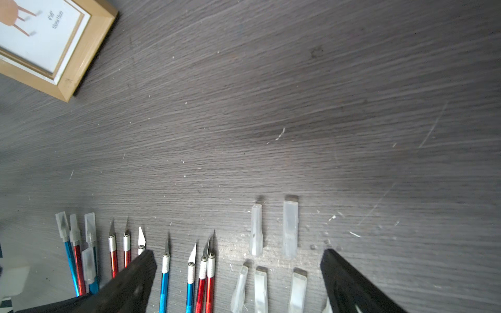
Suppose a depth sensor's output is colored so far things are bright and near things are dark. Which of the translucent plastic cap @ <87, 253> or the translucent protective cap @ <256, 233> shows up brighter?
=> the translucent plastic cap
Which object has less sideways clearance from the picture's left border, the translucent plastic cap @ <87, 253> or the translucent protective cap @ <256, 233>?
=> the translucent plastic cap
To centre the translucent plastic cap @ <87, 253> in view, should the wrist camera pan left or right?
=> left
